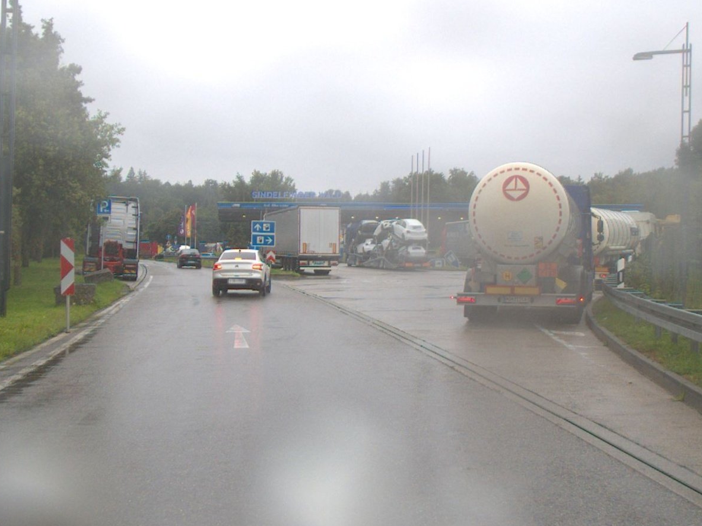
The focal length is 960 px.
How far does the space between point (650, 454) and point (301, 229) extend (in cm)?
4993

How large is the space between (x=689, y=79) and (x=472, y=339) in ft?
71.3

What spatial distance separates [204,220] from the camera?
194ft

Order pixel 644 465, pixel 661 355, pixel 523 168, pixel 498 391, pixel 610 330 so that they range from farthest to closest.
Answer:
pixel 523 168 → pixel 610 330 → pixel 661 355 → pixel 498 391 → pixel 644 465

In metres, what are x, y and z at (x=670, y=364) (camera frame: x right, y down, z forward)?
(3.82, 1.17, 11.63)

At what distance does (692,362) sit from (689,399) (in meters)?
1.50

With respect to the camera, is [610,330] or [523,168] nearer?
[610,330]

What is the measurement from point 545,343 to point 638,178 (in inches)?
170

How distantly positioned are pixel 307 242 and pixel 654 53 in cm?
2664

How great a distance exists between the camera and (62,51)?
3928 cm

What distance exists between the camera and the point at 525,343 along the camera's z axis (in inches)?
637

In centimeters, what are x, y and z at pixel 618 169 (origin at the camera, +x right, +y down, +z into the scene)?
(530, -177, 1926)

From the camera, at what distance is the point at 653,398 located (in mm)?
10141

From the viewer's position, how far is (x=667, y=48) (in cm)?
3473

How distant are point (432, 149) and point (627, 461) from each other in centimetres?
1353

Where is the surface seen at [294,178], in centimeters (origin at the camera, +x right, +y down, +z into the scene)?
(-339, -482, 5715)

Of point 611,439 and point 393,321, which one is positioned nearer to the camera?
point 611,439

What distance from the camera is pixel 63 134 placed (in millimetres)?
30042

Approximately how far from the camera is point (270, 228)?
5988 centimetres

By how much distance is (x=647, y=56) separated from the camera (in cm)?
3510

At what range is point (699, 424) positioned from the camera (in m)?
8.66

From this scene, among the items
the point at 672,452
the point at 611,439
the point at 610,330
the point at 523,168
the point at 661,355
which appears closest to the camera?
the point at 672,452

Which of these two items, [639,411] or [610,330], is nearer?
[639,411]
